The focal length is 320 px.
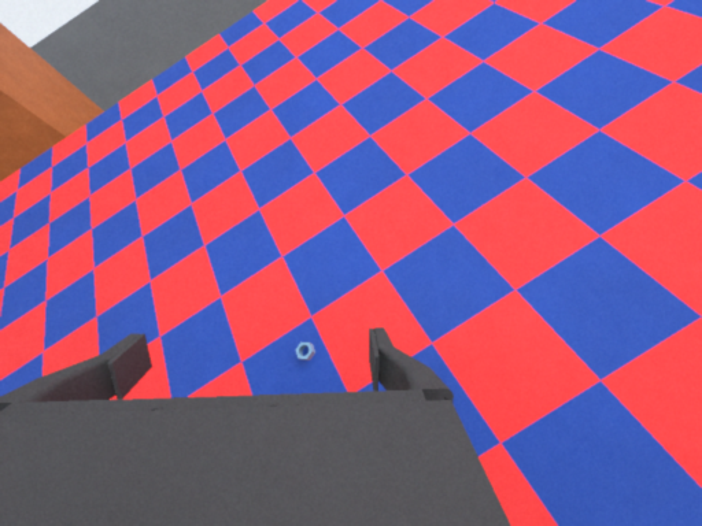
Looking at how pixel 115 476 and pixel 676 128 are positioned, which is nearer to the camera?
pixel 115 476

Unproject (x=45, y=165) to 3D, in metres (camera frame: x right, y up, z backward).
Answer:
(-0.396, 0.127, -0.412)

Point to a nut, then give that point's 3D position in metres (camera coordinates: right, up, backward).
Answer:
[300, 351], at (-0.031, -0.054, -0.194)

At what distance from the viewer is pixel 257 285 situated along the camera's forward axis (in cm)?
22.8

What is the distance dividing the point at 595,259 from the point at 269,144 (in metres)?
0.262

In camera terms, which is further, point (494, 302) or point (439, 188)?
point (439, 188)

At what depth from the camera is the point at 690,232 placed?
16.1cm

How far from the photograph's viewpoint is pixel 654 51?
0.212 m

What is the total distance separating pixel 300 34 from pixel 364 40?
3.47 inches

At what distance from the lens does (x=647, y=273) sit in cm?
15.9

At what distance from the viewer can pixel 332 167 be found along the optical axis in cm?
25.5

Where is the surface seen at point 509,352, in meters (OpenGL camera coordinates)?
(0.081, -0.046, -0.162)

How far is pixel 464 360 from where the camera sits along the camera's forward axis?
0.547 ft

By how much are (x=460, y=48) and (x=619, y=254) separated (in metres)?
0.211

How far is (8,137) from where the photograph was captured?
1119 millimetres

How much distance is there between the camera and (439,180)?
0.219 metres

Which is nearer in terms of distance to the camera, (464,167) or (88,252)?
(464,167)

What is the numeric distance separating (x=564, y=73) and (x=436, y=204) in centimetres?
13.6
